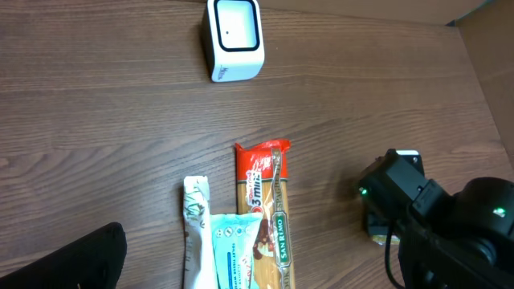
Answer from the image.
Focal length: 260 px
Compute the distance along the gripper's forward axis from the finger tips to the teal wipes pack. Answer: 21.4 cm more.
Identify whether the teal wipes pack is left or right of the gripper in the image. Answer: Confirmed: left.
